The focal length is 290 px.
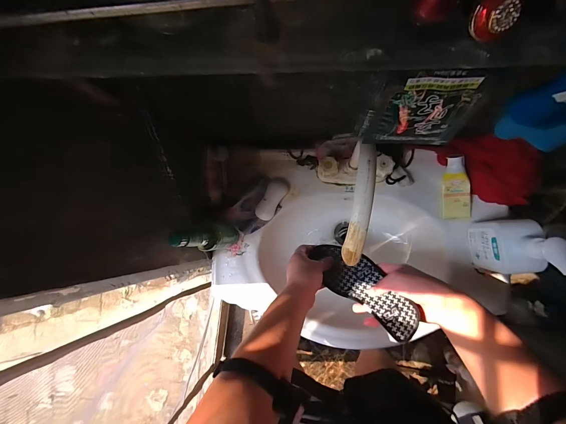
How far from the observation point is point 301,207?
0.656 metres

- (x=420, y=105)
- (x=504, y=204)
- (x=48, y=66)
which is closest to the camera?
(x=48, y=66)

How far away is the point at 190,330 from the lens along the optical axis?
54.47 inches

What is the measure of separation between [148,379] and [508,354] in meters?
1.581

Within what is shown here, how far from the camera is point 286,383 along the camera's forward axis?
0.367 meters

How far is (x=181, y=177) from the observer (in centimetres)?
55.8

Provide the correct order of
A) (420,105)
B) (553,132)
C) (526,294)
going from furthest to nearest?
(526,294)
(553,132)
(420,105)

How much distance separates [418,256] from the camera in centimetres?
61.6

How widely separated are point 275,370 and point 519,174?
0.506 metres

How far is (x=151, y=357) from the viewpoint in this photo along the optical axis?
4.594 feet

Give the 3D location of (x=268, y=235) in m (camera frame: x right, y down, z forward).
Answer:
(-0.031, 0.050, 0.605)

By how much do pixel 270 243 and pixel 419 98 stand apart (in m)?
0.433

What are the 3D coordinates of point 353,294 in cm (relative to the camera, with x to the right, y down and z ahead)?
(13.1, 15.4, 53.1)

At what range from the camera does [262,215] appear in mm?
595

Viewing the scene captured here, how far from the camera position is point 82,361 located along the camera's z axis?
4.883 ft

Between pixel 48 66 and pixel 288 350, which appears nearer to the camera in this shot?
pixel 48 66

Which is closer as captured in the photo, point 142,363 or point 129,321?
point 129,321

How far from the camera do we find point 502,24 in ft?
0.364

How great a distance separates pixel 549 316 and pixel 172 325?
1553mm

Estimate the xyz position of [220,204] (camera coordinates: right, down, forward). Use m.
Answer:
(-0.133, -0.016, 0.606)

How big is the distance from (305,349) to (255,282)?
803 millimetres

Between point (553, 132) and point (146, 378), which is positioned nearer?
point (553, 132)

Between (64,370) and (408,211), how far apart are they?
1879 mm
